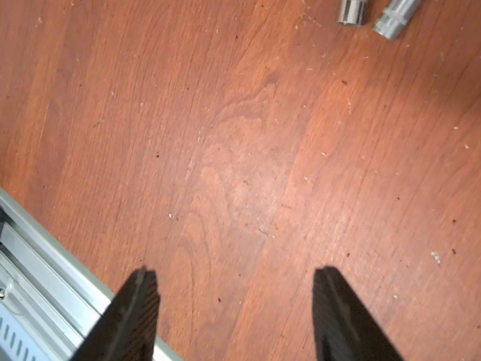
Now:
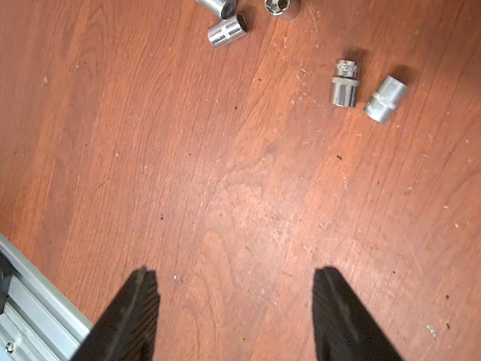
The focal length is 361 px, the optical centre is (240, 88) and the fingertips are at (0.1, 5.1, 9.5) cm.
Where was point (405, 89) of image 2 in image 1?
[418, 3]
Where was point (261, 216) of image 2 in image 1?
[260, 148]
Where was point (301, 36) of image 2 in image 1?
out of view
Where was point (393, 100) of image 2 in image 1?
[405, 14]
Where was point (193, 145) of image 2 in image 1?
[191, 79]
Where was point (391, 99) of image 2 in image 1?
[402, 12]
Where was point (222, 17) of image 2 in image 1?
out of view
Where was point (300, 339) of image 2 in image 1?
[297, 273]
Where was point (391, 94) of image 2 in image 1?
[403, 7]
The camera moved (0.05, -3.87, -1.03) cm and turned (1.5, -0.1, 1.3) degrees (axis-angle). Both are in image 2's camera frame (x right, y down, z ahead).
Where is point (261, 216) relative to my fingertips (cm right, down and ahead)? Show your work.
In image 1: (260, 148)
Lens distortion: small, but non-square pixels can throw off triangulation
Depth ≈ 24.5 cm
Right of the camera ≈ 1.4 cm
Down from the camera ≈ 8.1 cm
From the fingertips = (right, down, depth) − fingertips = (1.4, 8.1, 24.5) − (0.1, 5.1, 9.5) = (1.3, 3.0, 15.0) cm
Between the fingers? no
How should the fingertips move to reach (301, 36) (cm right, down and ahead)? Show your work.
In image 1: out of view, so can't triangulate
Depth ≈ 23.3 cm
Right of the camera ≈ 4.0 cm
Down from the camera ≈ -3.1 cm
From the fingertips = (right, down, depth) − fingertips = (4.0, -3.1, 23.3) − (0.1, 5.1, 9.5) = (3.9, -8.2, 13.8) cm
Between the fingers? no
